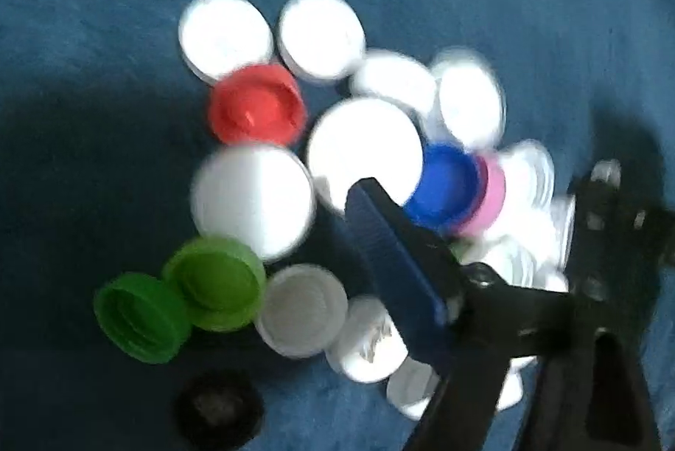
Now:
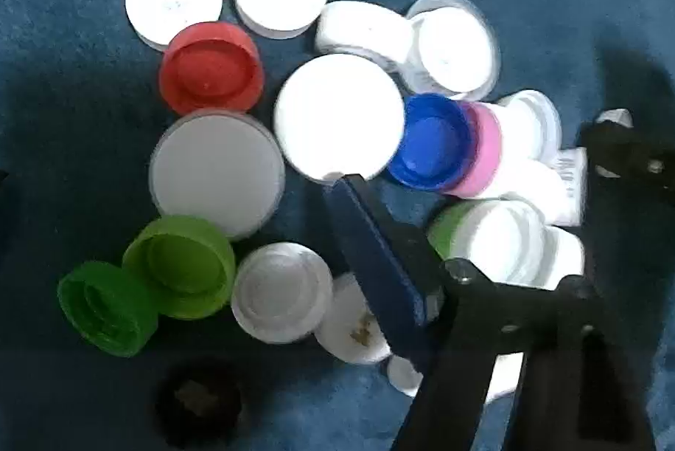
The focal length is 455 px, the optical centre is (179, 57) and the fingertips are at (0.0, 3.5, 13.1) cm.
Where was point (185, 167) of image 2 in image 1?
[226, 193]
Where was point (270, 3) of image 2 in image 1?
[311, 47]
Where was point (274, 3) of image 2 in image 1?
[314, 47]
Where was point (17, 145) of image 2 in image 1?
[62, 157]
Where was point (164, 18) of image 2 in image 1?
[216, 53]
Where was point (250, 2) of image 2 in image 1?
[293, 45]
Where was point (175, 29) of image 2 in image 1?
[226, 64]
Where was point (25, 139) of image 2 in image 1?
[70, 152]
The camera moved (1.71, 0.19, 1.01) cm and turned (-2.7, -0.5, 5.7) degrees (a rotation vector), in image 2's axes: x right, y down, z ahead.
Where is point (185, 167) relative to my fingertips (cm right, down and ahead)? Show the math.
Match in image 1: (226, 193)
Lens distortion: small
Without the rotation = (226, 193) rotated by (2.7, 0.5, -5.7) degrees = (241, 165)
Parallax in x = 241 - 185 = 56 px
Pixels from centre = 241 - 179 = 62 px
Depth = (focal length * move right - pixels from centre * move ahead) / parallax = (455 * 1.71 - 62 * 1.01) / 56 = (778.05 - 62.62) / 56 = 715.43 / 56 = 12.8 cm
Right of the camera = (x - centre x) * depth / focal length = (185 - 179) * 12.8 / 455 = 0.2 cm
Down from the camera = (y - centre y) * depth / focal length = (167 - 57) * 12.8 / 455 = 3.1 cm
Offset = (right, down, depth) - fingertips = (0.2, 3.1, 12.8) - (0.0, 3.5, 13.1) = (0.2, -0.4, -0.3) cm
Between the fingers? yes
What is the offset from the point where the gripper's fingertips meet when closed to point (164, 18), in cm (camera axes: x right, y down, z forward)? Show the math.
Match in image 1: (216, 53)
Lens distortion: small
Without the rotation = (216, 53) rotated by (2.7, 0.5, -5.7) degrees = (218, 28)
Parallax in x = 218 - 164 = 54 px
Pixels from centre = 218 - 179 = 39 px
Depth = (focal length * move right - pixels from centre * move ahead) / parallax = (455 * 1.71 - 39 * 1.01) / 54 = (778.05 - 39.39) / 54 = 738.66 / 54 = 13.7 cm
Right of the camera = (x - centre x) * depth / focal length = (164 - 179) * 13.7 / 455 = -0.5 cm
Down from the camera = (y - centre y) * depth / focal length = (18 - 57) * 13.7 / 455 = -1.2 cm
Offset = (right, down, depth) - fingertips = (-0.5, -1.2, 13.7) - (0.0, 3.5, 13.1) = (-0.5, -4.7, 0.6) cm
Between the fingers? no
